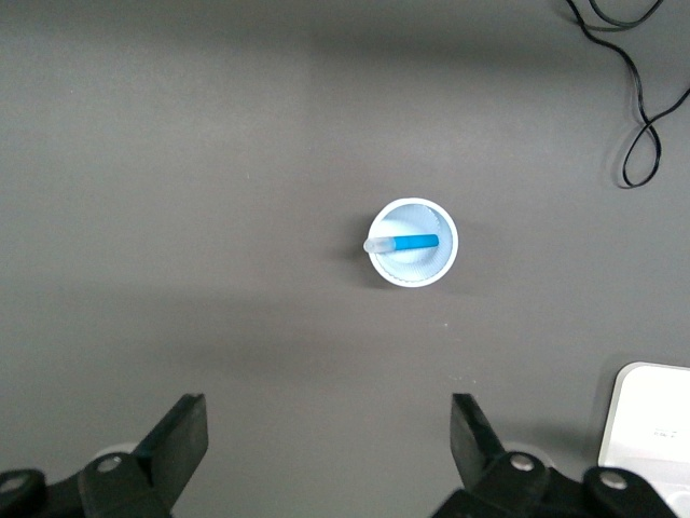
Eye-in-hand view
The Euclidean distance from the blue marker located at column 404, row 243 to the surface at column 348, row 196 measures 0.099 m.
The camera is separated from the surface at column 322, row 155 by 0.505 m.
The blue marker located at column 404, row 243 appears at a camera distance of 0.462 m.
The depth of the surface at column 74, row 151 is 0.520 m.
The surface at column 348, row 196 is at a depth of 0.511 m.
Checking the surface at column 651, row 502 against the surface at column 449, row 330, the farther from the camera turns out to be the surface at column 449, row 330.
